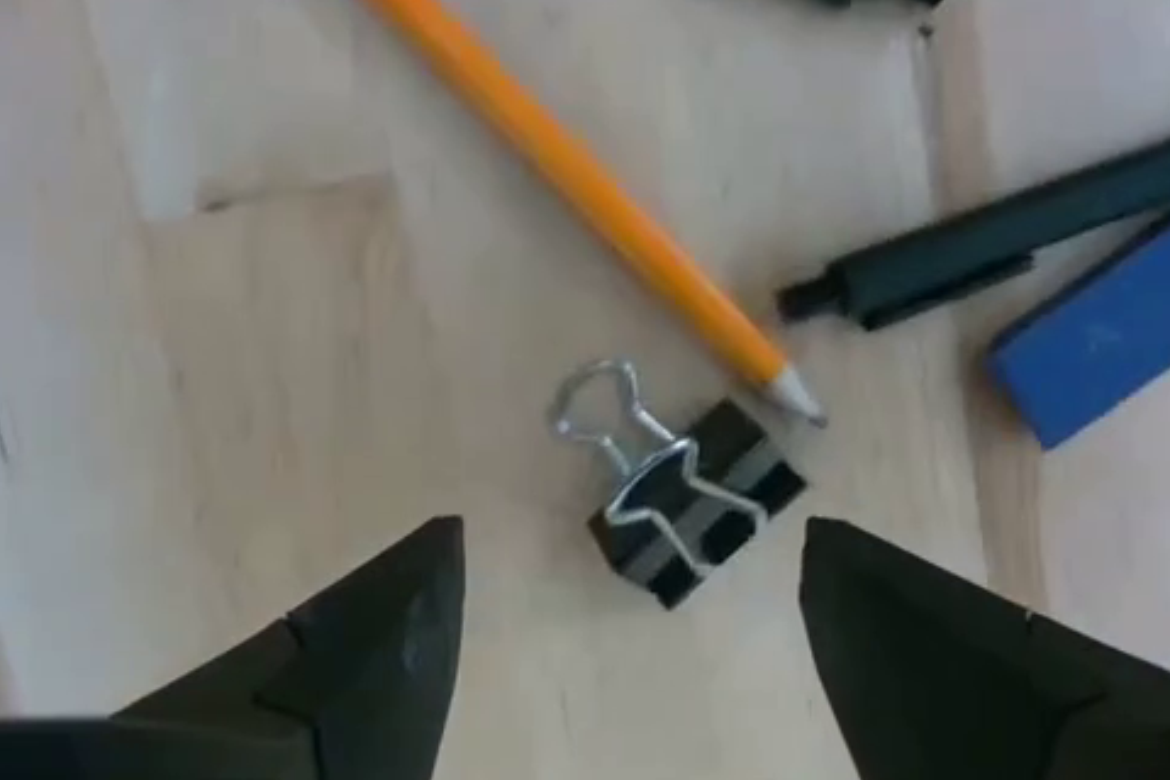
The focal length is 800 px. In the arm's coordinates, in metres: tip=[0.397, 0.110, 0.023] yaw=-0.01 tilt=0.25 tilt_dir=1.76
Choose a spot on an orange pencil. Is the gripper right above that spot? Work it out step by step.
Orange pencil: pixel (578, 196)
Going straight down, the gripper lands at: (644, 524)
Error right in the image ≈ -0.012 m
Error up in the image ≈ 0.053 m
Image right, in the arm's axes = (cos(yaw), sin(yaw)) = (cos(-0.01), sin(-0.01)) = (1.000, -0.010)
Image up, in the arm's axes = (-sin(yaw), cos(yaw)) = (0.010, 1.000)
Move = error right × image right + error up × image up = -0.012 × (1.000, -0.010) + 0.053 × (0.010, 1.000) = (-0.011, 0.053) m
Goal = tip + move = (0.397, 0.110) + (-0.011, 0.053) = (0.386, 0.163) m
Distance to move = √((-0.011)² + 0.053²) = 0.054 m
Lined up (within 0.02 m)? 0.054 ≥ 0.02, so no
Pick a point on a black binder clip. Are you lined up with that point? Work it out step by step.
Black binder clip: pixel (688, 505)
Going straight down, the gripper lands at: (644, 524)
Error right in the image ≈ 0.007 m
Error up in the image ≈ 0.003 m
Image right, in the arm's axes = (cos(yaw), sin(yaw)) = (cos(-0.01), sin(-0.01)) = (1.000, -0.010)
Image up, in the arm's axes = (-sin(yaw), cos(yaw)) = (0.010, 1.000)
Move = error right × image right + error up × image up = 0.007 × (1.000, -0.010) + 0.003 × (0.010, 1.000) = (0.007, 0.003) m
Goal = tip + move = (0.397, 0.110) + (0.007, 0.003) = (0.404, 0.113) m
Distance to move = √(0.007² + 0.003²) = 0.008 m
Lined up (within 0.02 m)? 0.008 < 0.02, so yes
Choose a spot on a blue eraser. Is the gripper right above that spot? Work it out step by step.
Blue eraser: pixel (1137, 318)
Going straight down, the gripper lands at: (644, 524)
Error right in the image ≈ 0.081 m
Error up in the image ≈ 0.034 m
Image right, in the arm's axes = (cos(yaw), sin(yaw)) = (cos(-0.01), sin(-0.01)) = (1.000, -0.010)
Image up, in the arm's axes = (-sin(yaw), cos(yaw)) = (0.010, 1.000)
Move = error right × image right + error up × image up = 0.081 × (1.000, -0.010) + 0.034 × (0.010, 1.000) = (0.081, 0.033) m
Goal = tip + move = (0.397, 0.110) + (0.081, 0.033) = (0.478, 0.143) m
Distance to move = √(0.081² + 0.033²) = 0.087 m
Lined up (within 0.02 m)? 0.087 ≥ 0.02, so no
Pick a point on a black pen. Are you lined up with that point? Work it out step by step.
Black pen: pixel (1088, 208)
Going straight down, the gripper lands at: (644, 524)
Error right in the image ≈ 0.070 m
Error up in the image ≈ 0.052 m
Image right, in the arm's axes = (cos(yaw), sin(yaw)) = (cos(-0.01), sin(-0.01)) = (1.000, -0.010)
Image up, in the arm's axes = (-sin(yaw), cos(yaw)) = (0.010, 1.000)
Move = error right × image right + error up × image up = 0.070 × (1.000, -0.010) + 0.052 × (0.010, 1.000) = (0.071, 0.051) m
Goal = tip + move = (0.397, 0.110) + (0.071, 0.051) = (0.468, 0.161) m
Distance to move = √(0.071² + 0.051²) = 0.087 m
Lined up (within 0.02 m)? 0.087 ≥ 0.02, so no
